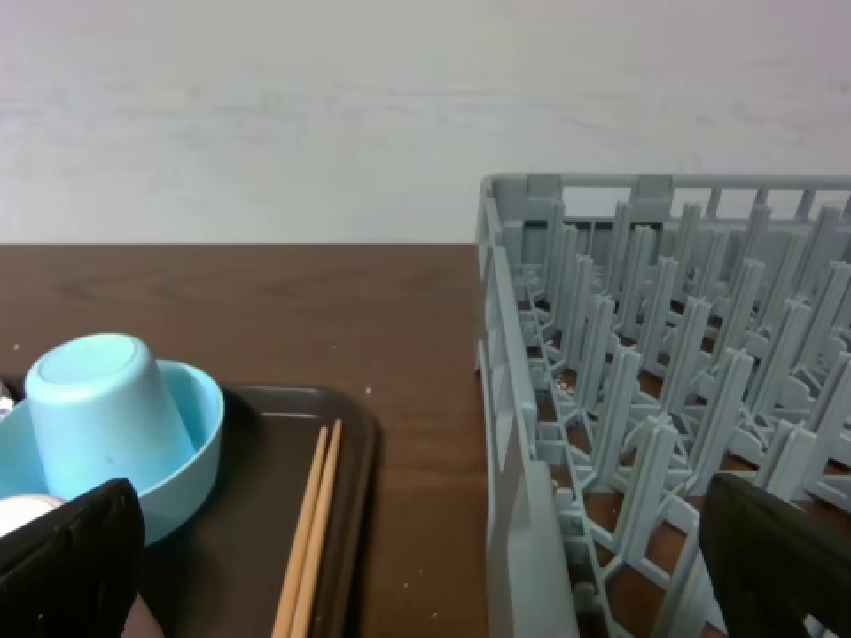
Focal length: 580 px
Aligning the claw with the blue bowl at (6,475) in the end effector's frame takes 19.9 centimetres to the left and 11.7 centimetres down.
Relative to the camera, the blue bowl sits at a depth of 28.1 centimetres.
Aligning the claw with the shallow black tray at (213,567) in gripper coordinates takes 9.5 centimetres to the left and 15.5 centimetres down.
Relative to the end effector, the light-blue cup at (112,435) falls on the left.
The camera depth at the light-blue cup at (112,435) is 26.6 centimetres.
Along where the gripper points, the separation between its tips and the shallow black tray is 12.9 centimetres.
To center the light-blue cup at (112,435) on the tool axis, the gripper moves 13.8 centimetres to the left and 9.0 centimetres down.
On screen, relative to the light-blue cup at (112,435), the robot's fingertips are lower.
